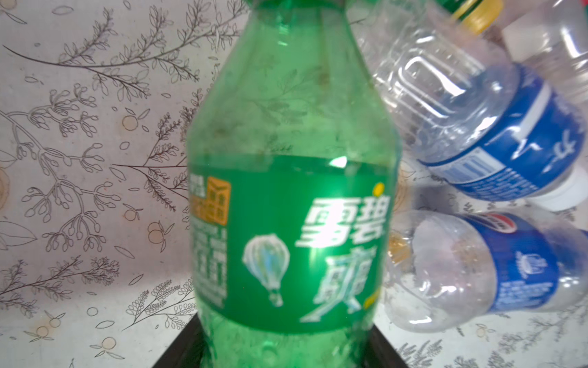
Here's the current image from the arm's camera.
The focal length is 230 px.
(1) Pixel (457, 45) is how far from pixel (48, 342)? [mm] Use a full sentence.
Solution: Taking depth into account, pixel (48, 342) and pixel (457, 45) are 280 millimetres apart.
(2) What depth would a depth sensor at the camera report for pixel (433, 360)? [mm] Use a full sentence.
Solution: Pixel (433, 360) sits 187 millimetres from the camera.
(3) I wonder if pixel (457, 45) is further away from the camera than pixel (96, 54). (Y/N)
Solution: N
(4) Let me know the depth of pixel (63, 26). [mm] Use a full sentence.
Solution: Pixel (63, 26) appears at a camera distance of 133 millimetres.
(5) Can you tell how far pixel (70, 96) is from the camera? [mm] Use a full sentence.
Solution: In this image, the depth of pixel (70, 96) is roughly 135 millimetres.
